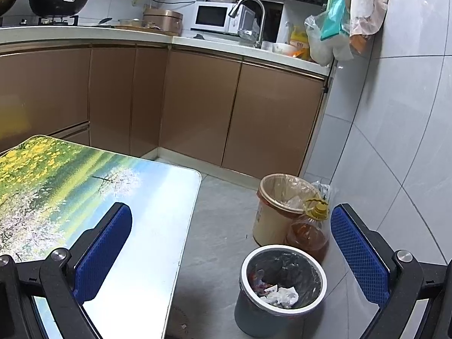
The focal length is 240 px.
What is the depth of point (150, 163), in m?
0.60
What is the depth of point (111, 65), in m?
0.90
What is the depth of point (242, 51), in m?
1.18
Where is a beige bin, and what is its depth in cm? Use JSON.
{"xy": [278, 188], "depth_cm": 106.4}
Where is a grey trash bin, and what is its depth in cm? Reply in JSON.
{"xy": [284, 265], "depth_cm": 66.0}
